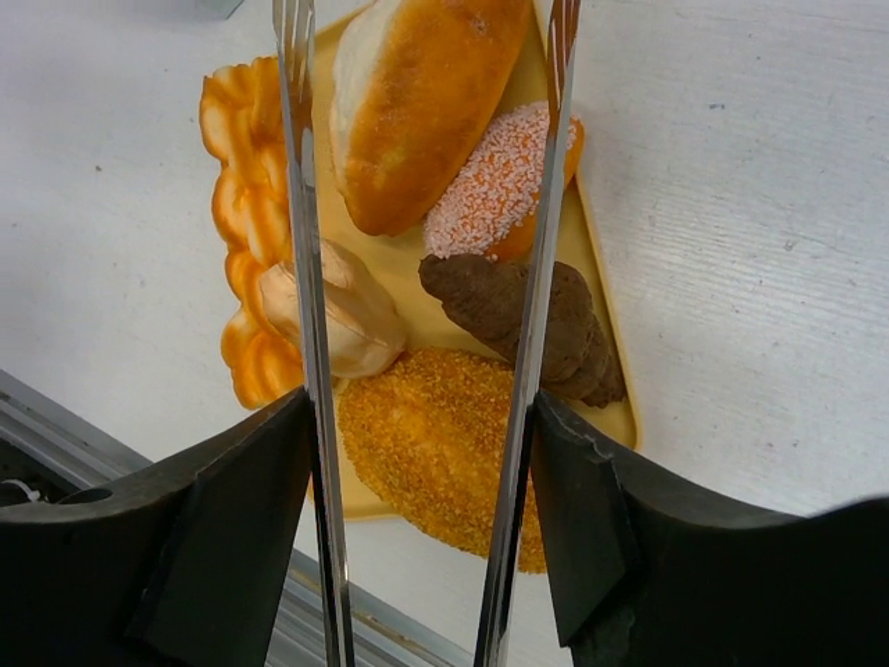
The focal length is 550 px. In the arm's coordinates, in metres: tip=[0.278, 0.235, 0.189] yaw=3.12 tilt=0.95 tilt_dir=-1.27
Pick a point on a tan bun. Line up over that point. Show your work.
Tan bun: at (421, 66)
Where the gripper would land: (555, 370)
Gap right in the picture ≈ -0.040 m
Gap up in the picture ≈ 0.136 m
Picture right, in the arm's axes = (cos(yaw), sin(yaw)) = (cos(3.12), sin(3.12)) = (-1.000, 0.022)
Picture up, in the arm's axes = (-sin(yaw), cos(yaw)) = (-0.022, -1.000)
Move = gap right × picture right + gap up × picture up = -0.040 × (-1.000, 0.022) + 0.136 × (-0.022, -1.000) = (0.037, -0.137) m
New position = tip + move = (0.278, 0.235) + (0.037, -0.137) = (0.315, 0.098) m
Length of the move = √(0.037² + (-0.137)²) = 0.142 m
Lined up before the move (within 0.02 m)? 0.142 ≥ 0.02, so no
